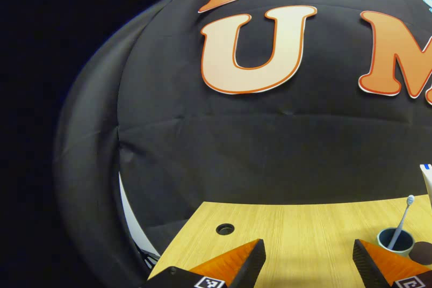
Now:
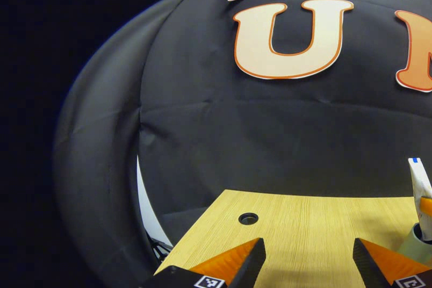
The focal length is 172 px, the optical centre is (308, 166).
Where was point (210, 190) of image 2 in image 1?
[189, 203]
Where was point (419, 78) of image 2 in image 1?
[384, 81]
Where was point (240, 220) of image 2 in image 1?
[218, 230]
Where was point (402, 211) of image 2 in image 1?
[376, 215]
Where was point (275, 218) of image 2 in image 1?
[250, 227]
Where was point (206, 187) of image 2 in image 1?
[184, 200]
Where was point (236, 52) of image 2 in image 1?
[203, 68]
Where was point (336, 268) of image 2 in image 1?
[309, 274]
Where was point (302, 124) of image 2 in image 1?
[268, 136]
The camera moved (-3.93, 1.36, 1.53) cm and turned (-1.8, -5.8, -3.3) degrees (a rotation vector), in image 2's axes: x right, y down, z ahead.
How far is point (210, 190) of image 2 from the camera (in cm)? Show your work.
Same point in image 1: (189, 203)
Lens distortion: too large to triangulate
Depth by eye ~ 51.8 cm
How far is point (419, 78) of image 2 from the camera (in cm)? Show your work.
Same point in image 1: (384, 81)
Lens distortion: too large to triangulate
Depth by eye ~ 32.2 cm
